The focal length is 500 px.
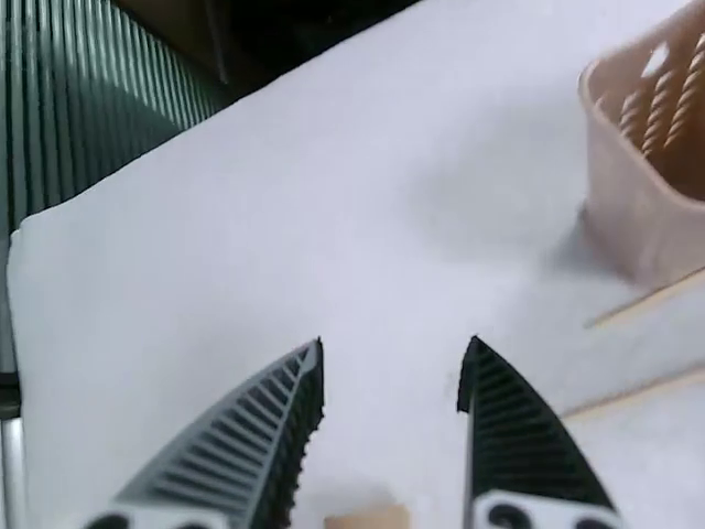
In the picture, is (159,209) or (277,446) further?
(159,209)

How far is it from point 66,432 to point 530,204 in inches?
16.73

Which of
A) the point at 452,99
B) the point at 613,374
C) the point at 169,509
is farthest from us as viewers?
the point at 452,99

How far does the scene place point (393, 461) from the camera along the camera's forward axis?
326mm

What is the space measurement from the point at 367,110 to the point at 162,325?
244 millimetres

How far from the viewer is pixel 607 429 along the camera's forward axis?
0.288 meters

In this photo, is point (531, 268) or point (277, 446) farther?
point (531, 268)

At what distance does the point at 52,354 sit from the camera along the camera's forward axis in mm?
461

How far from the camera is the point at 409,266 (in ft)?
1.148

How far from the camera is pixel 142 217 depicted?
45.1 centimetres

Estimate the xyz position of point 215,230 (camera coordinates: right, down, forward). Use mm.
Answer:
(-106, -24, 420)

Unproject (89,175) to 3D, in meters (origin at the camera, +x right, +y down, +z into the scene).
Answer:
(-0.338, -0.112, 0.676)

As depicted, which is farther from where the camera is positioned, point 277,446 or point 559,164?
point 559,164

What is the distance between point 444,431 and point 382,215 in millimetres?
154

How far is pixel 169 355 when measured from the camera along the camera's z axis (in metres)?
0.411

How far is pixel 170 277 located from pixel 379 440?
22.2 cm

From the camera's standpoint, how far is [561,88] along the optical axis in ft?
1.149

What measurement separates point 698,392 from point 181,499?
29.7 cm

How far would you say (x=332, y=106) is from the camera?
0.411 metres

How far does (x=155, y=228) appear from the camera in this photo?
44.3cm

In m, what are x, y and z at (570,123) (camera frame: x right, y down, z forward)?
(0.153, -0.091, 0.338)

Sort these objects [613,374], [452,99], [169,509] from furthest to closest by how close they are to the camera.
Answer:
[452,99] → [613,374] → [169,509]

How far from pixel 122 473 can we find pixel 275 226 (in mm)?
235
